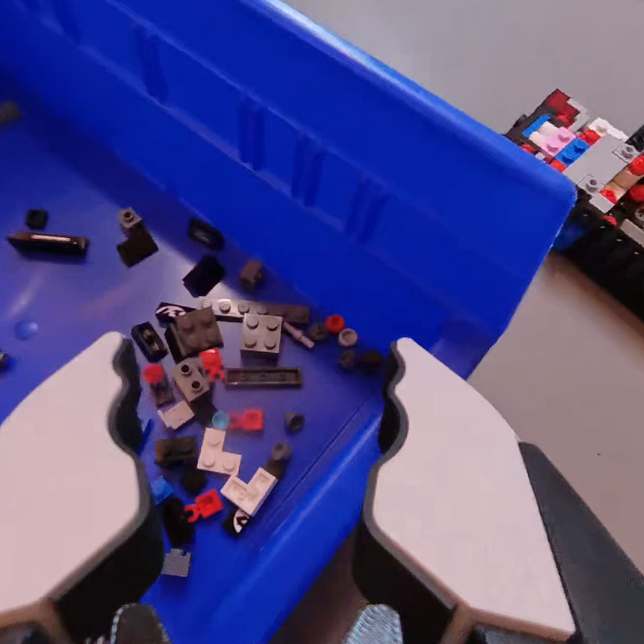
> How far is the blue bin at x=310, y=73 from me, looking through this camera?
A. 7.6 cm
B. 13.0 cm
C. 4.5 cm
B
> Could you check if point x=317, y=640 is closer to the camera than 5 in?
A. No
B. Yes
A
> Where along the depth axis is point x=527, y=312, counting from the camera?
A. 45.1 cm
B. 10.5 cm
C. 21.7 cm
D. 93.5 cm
C
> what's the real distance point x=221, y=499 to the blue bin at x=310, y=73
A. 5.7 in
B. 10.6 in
A
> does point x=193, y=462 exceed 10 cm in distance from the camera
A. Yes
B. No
A
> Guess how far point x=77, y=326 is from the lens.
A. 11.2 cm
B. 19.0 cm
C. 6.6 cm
B
